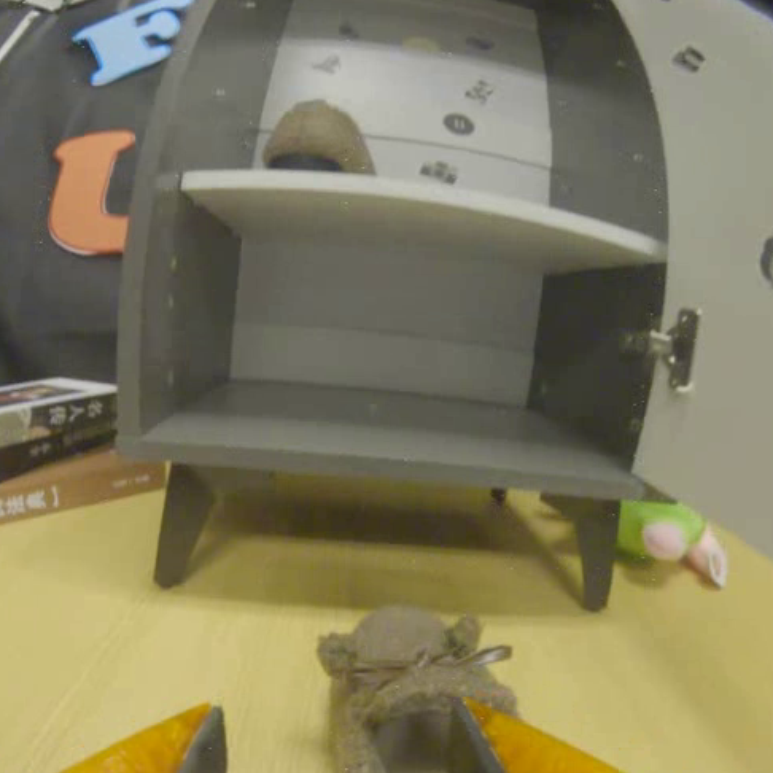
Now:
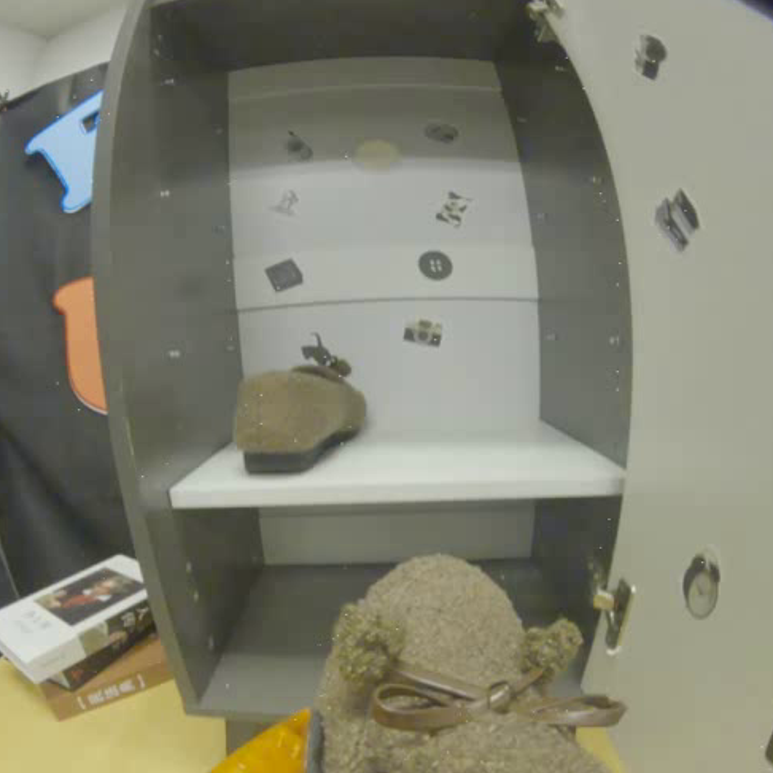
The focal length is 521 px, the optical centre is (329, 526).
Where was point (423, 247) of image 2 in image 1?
[450, 110]
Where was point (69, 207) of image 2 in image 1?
[98, 81]
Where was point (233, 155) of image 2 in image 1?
[288, 28]
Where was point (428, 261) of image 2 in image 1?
[453, 120]
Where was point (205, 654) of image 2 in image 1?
[164, 393]
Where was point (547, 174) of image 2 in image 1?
[568, 85]
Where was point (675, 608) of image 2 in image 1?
[756, 295]
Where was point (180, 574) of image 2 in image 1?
[162, 272]
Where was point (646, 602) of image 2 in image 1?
[714, 324]
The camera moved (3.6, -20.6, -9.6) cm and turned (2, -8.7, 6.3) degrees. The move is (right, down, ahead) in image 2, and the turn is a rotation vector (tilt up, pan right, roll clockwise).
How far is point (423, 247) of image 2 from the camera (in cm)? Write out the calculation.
Match in image 1: (450, 110)
Lens distortion: too large to triangulate
Depth ≈ 49.5 cm
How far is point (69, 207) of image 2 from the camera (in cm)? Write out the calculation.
Match in image 1: (98, 81)
Lens distortion: too large to triangulate
Depth ≈ 68.1 cm
